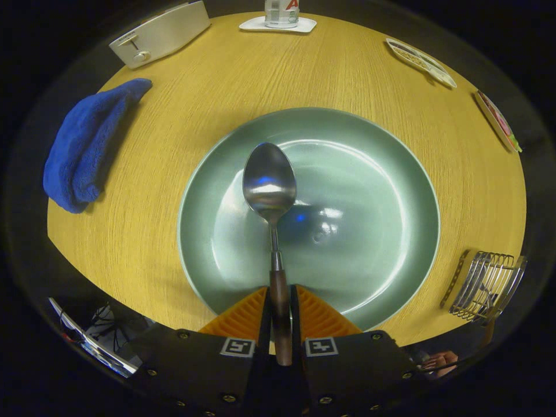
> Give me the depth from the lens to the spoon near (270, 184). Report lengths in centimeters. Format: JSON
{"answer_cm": 11.9}
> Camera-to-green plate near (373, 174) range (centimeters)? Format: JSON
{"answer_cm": 13.4}
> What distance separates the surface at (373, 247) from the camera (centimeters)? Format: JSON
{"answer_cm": 13.5}
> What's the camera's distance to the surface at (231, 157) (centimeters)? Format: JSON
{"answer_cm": 12.4}
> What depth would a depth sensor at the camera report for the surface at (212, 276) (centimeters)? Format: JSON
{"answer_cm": 11.8}
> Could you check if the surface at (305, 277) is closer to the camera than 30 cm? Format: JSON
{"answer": true}
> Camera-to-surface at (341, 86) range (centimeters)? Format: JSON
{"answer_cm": 14.9}
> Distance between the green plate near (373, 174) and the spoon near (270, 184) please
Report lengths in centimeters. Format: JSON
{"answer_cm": 8.5}
